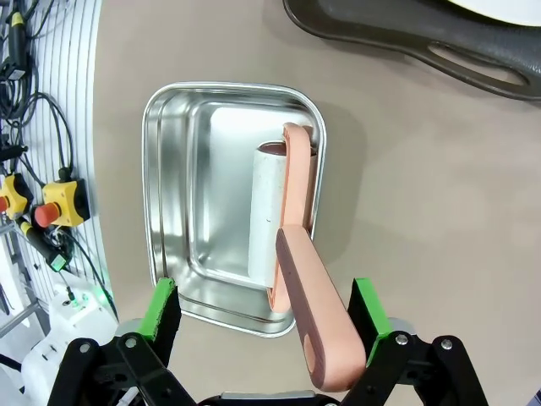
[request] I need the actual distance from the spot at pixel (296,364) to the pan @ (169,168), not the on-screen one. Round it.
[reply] 24cm
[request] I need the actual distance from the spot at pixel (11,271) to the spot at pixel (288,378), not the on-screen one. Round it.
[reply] 85cm
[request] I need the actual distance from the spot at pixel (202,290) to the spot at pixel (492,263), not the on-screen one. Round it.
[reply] 26cm
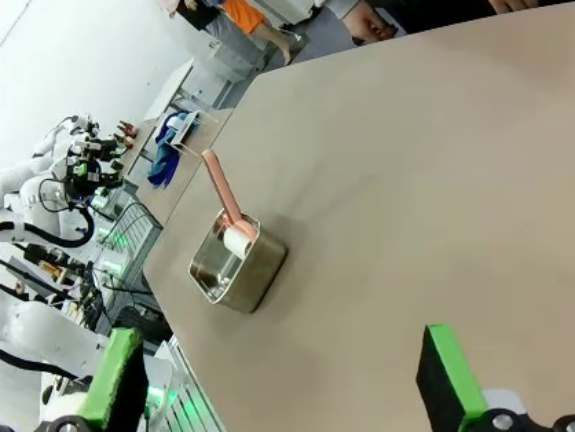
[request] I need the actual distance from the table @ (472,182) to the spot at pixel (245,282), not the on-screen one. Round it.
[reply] 32cm
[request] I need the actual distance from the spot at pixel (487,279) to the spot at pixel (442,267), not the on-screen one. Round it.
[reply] 5cm
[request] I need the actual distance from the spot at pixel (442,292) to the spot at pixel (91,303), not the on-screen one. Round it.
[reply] 226cm
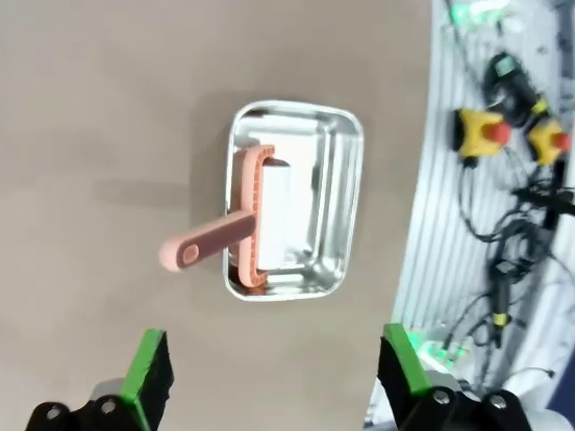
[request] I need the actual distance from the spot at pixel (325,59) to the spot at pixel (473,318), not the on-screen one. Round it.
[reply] 67cm
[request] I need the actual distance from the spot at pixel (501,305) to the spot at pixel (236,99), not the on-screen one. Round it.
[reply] 73cm
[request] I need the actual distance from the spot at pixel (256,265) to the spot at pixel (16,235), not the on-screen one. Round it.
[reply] 25cm
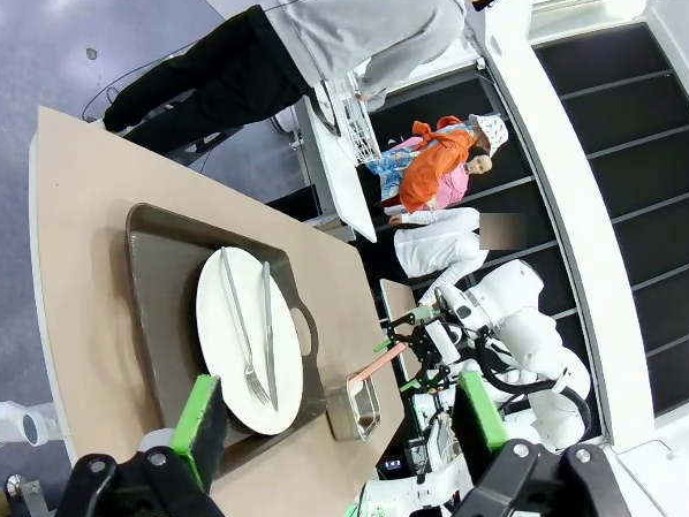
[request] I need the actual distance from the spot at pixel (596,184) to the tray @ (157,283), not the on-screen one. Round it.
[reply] 486cm
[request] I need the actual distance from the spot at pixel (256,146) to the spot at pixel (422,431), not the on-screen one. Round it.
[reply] 218cm
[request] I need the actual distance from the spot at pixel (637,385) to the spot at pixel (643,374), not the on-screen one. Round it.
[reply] 13cm
